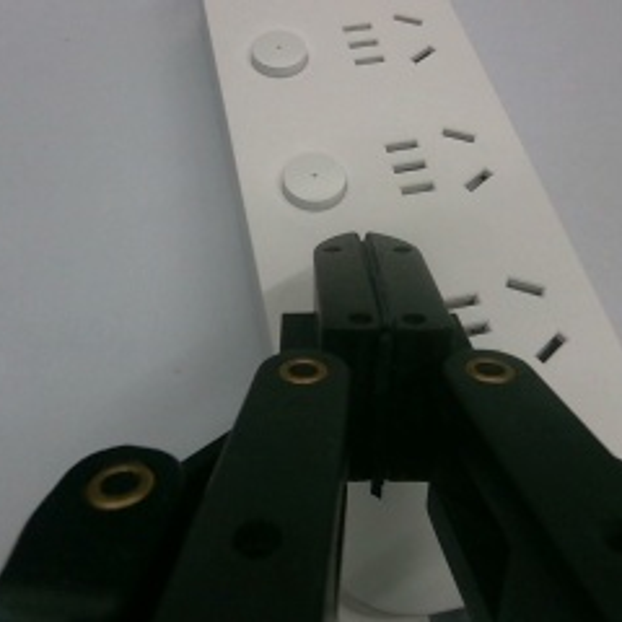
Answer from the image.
Relative to the round button at (314, 180), tell me if the power strip at (423, 182) is right or left in the image. -> right
Is the round button at (314, 180) under 0.032 m across? Reply YES or NO. -> YES
